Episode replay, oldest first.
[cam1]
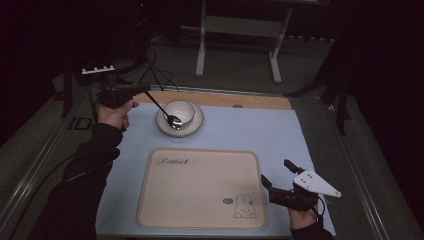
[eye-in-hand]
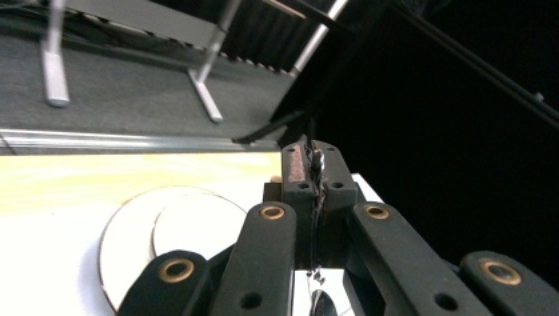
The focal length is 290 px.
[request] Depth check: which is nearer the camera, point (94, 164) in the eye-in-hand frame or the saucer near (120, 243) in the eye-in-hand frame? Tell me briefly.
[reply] The saucer near (120, 243) in the eye-in-hand frame, by the look of it.
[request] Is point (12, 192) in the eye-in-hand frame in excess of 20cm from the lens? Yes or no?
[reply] Yes
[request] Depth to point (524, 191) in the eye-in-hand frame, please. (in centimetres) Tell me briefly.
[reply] Close to 94.2cm.
